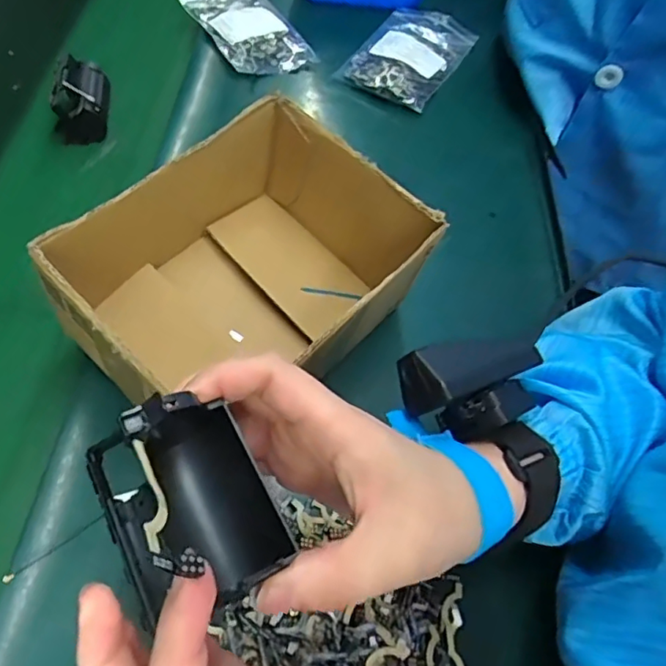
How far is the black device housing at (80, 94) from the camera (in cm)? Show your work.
Edge pixels: (71, 54), (71, 144)
True size ≈ 8.1 cm
Apparent size = 144 − 54 = 90 px
Focal length ≈ 550 px
Distance from the camera = focal length × true size / apparent size = 550 × 8.1 / 90 = 49.5 cm
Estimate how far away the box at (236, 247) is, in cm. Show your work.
Edge pixels: (90, 358), (388, 174)
True size ≈ 22.7 cm
Apparent size = √((388 − 90)² + (358 − 174)²) = 350 px
Distance from the camera = focal length × true size / apparent size = 550 × 22.7 / 350 = 35.7 cm
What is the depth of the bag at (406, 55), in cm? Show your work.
Edge pixels: (445, 13), (378, 97)
True size ≈ 11.1 cm
Apparent size = √((445 − 378)² + (97 − 13)²) = 107 px
Distance from the camera = focal length × true size / apparent size = 550 × 11.1 / 107 = 57.1 cm
